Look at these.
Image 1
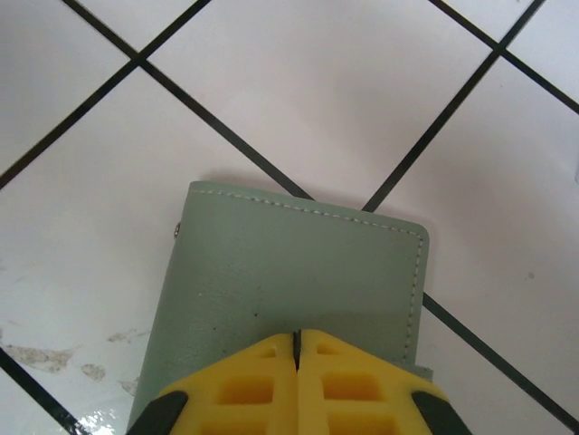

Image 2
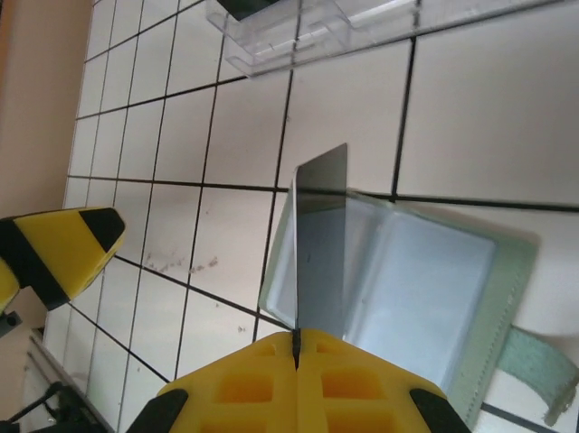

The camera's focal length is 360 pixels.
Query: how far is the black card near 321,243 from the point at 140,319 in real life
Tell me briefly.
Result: Somewhere around 364 millimetres.
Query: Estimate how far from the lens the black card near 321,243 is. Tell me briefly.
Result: Somewhere near 104 millimetres.
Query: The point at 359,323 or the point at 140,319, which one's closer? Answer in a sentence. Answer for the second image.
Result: It looks like the point at 359,323 is nearer.
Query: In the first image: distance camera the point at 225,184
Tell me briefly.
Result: Maybe 111 millimetres.
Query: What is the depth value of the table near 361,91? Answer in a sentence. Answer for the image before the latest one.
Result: The depth is 134 millimetres.
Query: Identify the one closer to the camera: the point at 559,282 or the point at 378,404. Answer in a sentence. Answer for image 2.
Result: The point at 378,404 is closer.
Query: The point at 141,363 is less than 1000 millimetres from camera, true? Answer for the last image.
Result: Yes.
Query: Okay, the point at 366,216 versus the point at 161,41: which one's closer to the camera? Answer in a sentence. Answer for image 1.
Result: That would be the point at 366,216.
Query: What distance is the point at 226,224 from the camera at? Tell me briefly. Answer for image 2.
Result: 317 millimetres from the camera.
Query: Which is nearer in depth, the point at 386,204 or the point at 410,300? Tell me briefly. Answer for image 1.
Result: the point at 410,300
